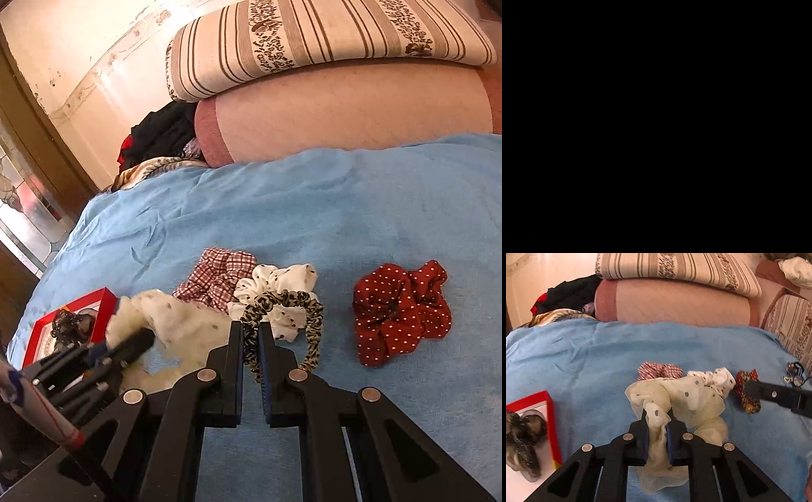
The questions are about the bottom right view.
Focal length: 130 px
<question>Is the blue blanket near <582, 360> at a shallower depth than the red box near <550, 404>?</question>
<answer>nope</answer>
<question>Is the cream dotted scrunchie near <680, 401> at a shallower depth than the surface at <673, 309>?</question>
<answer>yep</answer>
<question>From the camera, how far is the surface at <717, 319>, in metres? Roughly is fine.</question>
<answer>0.52 m</answer>
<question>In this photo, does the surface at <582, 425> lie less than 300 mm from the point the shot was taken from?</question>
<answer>yep</answer>
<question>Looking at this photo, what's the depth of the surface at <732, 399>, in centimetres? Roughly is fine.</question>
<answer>23 cm</answer>
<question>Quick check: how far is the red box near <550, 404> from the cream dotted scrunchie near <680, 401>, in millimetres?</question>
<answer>199 mm</answer>
